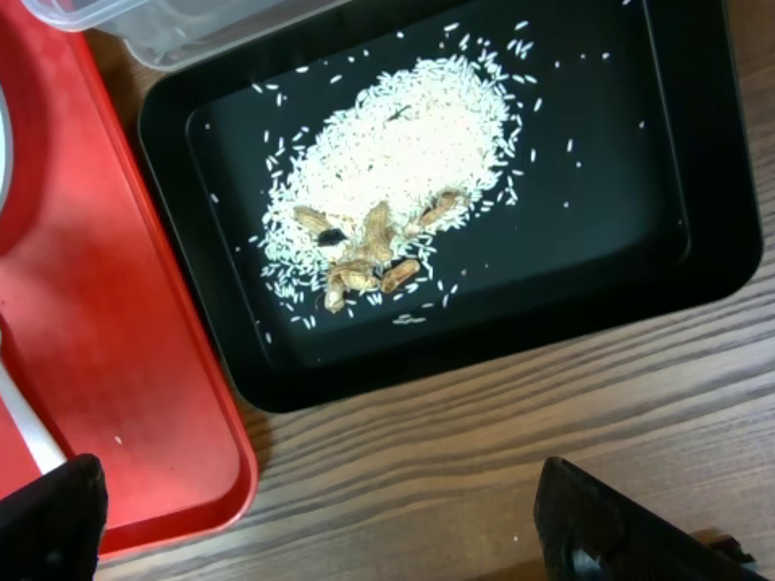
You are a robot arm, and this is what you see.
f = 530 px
The left/right displacement of the black tray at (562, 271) relative to the tool tip is 13.4 cm right.
Depth-wise, along the approach, the black tray lies in front of the fingers by 19.8 cm.
